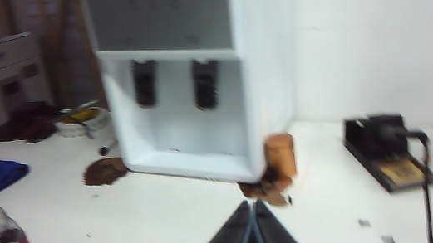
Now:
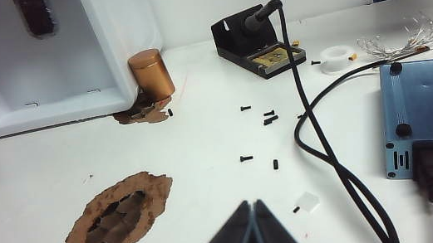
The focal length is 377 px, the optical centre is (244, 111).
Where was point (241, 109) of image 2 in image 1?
[359, 222]
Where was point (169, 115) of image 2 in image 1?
[288, 203]
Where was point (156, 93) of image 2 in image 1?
[280, 172]
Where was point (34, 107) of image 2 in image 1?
[175, 153]
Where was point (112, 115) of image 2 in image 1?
[237, 183]
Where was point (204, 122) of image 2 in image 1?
[321, 224]
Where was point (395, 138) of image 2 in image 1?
out of view
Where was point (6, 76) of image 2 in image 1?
[163, 124]
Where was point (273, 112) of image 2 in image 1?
[392, 239]
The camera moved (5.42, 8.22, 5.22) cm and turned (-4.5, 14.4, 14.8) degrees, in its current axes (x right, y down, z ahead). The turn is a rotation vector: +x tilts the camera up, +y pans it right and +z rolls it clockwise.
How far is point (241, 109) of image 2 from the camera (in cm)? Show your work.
Match in image 1: (359, 222)
Lens distortion: small
Corrected for the turn = (359, 222) rotated by (4.5, -14.4, -14.8) degrees = (280, 167)
Parallax in y = 167 - 109 = 58 px
Pixels from centre = 167 - 111 = 56 px
Depth = (focal length * move down - pixels from centre * move ahead) / parallax = (377 * 8.22 - 56 * 5.22) / 58 = (3098.94 - 292.32) / 58 = 2806.62 / 58 = 48.4 cm
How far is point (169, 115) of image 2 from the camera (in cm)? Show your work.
Match in image 1: (288, 203)
Lens distortion: small
Corrected for the turn = (288, 203) rotated by (4.5, -14.4, -14.8) degrees = (212, 170)
Parallax in y = 170 - 115 = 55 px
Pixels from centre = 170 - 111 = 59 px
Depth = (focal length * move down - pixels from centre * move ahead) / parallax = (377 * 8.22 - 59 * 5.22) / 55 = (3098.94 - 307.98) / 55 = 2790.96 / 55 = 50.7 cm
